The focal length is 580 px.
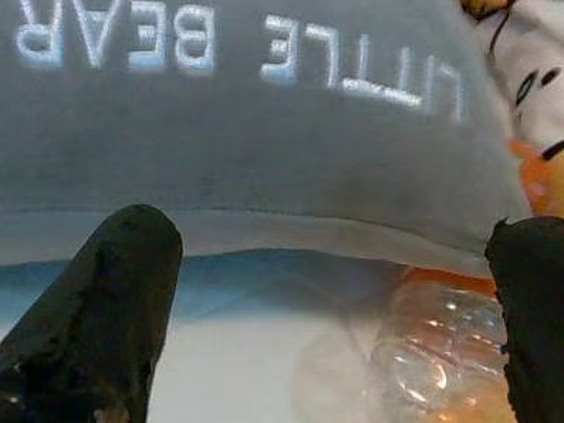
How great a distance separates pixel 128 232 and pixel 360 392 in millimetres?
184

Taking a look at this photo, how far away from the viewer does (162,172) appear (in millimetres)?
197

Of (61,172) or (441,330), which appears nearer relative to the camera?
(61,172)

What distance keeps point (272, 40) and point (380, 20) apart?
4.2 cm

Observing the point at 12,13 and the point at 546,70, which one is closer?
the point at 12,13

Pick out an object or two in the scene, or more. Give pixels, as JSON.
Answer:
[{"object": "clear plastic bottle", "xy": [434, 398]}]

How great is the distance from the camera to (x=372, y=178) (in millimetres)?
200

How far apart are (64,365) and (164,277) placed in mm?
30

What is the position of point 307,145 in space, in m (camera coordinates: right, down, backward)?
(0.009, -0.022, -0.194)

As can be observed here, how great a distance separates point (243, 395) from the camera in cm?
25.0

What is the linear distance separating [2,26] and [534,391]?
17.5 cm

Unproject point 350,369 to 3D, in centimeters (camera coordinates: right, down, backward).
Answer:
(3.0, 7.0, -25.6)

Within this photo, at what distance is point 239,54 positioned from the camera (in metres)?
0.19

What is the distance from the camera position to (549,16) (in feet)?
1.06

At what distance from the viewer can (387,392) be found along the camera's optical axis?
0.25 m

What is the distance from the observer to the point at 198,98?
185 millimetres

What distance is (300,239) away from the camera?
0.22 m

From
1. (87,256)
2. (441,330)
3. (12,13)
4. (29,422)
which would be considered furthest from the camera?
(441,330)
